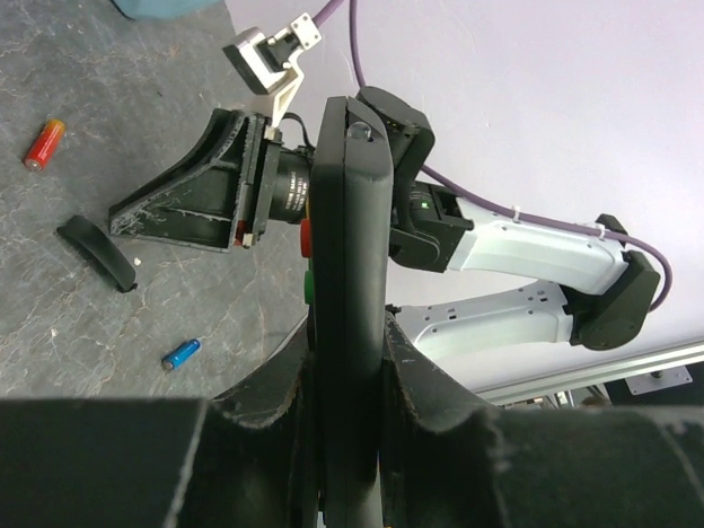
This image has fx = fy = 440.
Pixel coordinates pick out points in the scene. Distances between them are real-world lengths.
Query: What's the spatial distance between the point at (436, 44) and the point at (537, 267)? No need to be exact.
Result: 481 mm
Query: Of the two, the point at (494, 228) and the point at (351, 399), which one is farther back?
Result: the point at (494, 228)
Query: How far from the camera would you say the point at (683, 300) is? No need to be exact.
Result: 763 mm
